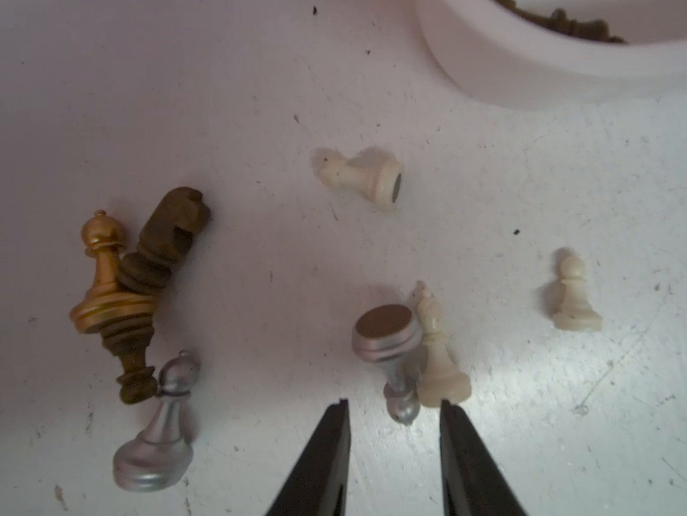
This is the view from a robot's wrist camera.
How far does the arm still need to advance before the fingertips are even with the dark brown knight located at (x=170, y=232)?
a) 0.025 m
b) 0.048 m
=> b
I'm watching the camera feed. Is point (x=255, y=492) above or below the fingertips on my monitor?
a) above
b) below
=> b
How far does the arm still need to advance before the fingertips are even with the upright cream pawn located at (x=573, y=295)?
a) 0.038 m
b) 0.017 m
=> a
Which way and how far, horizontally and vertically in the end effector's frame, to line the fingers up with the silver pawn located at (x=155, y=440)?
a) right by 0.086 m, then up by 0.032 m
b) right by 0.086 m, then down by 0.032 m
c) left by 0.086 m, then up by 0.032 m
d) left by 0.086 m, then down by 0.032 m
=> d
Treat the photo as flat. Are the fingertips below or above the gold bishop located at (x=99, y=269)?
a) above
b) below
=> b
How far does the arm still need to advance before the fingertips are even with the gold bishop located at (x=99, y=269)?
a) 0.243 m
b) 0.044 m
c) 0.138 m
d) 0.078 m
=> b
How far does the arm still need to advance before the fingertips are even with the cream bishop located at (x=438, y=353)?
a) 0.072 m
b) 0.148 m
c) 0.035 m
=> c
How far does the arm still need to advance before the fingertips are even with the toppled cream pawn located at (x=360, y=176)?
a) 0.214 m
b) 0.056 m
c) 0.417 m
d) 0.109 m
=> b
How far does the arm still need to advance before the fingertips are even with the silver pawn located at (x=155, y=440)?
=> 0.017 m
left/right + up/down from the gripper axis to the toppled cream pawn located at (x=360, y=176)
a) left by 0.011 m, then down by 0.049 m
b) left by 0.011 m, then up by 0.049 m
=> b
